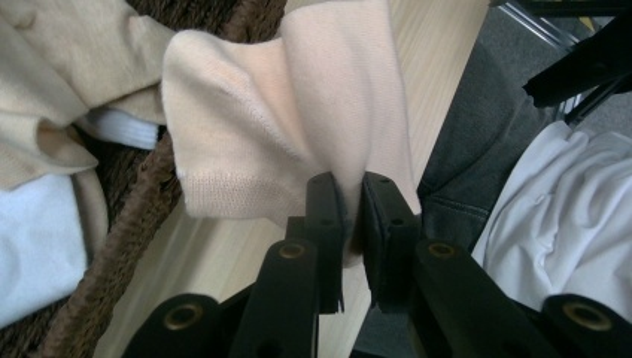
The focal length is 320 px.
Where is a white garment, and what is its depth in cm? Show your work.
Pixel: (33, 246)
Edge pixels: (43, 176), (43, 306)
Span in pixels = 306 - 176 = 130 px
Real span ≈ 6.9 cm
Depth = focal length × real span / span in pixels = 320 × 6.9 / 130 = 17.0 cm
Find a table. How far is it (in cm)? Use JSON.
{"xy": [215, 252], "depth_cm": 21.8}
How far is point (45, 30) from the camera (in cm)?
18.1
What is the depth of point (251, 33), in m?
0.14
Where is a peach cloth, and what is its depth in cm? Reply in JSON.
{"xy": [298, 112], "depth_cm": 11.1}
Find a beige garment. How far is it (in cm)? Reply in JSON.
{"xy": [67, 82], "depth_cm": 18.3}
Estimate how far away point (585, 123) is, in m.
1.15
